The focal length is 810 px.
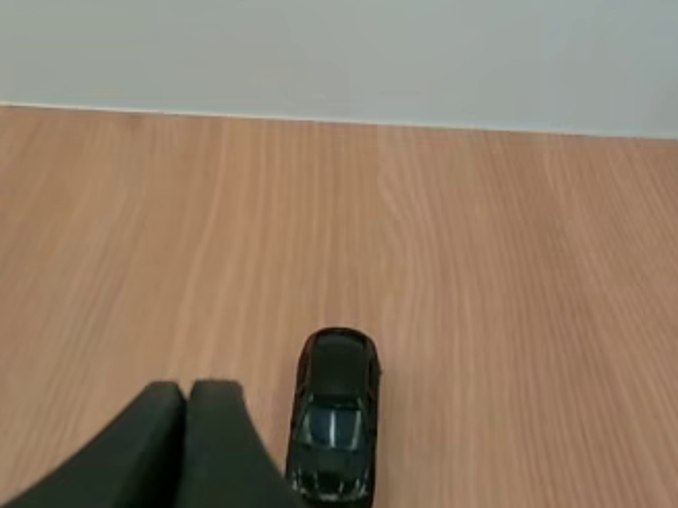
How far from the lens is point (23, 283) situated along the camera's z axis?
1.038 feet

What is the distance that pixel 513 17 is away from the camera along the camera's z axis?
38.7 centimetres

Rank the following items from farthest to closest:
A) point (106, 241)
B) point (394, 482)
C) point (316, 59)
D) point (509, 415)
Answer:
1. point (316, 59)
2. point (106, 241)
3. point (509, 415)
4. point (394, 482)

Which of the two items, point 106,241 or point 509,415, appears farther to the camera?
point 106,241

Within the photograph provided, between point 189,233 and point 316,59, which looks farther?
point 316,59

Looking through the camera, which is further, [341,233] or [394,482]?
[341,233]

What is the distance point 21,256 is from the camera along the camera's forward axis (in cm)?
32.8

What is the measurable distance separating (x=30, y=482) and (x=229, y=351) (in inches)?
3.21

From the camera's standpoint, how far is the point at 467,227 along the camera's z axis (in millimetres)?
362

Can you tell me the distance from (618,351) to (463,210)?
0.096 m

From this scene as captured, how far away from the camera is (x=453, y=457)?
0.268 m

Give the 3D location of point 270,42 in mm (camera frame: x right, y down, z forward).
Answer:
(-35, -106, 396)

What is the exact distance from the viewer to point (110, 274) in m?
0.323

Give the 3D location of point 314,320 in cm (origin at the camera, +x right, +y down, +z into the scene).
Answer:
(-1.0, 2.5, 31.1)

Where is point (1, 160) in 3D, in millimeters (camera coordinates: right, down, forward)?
(-166, -46, 381)

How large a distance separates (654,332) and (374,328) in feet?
0.352

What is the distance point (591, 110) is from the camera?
42.0 centimetres

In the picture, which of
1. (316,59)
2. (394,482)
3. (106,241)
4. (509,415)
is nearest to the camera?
(394,482)

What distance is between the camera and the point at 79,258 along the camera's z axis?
330 millimetres

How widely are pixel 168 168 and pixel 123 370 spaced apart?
0.128m

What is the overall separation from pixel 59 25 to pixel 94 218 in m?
0.113

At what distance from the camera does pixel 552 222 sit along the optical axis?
36.8cm

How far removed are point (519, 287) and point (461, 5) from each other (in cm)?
14.2
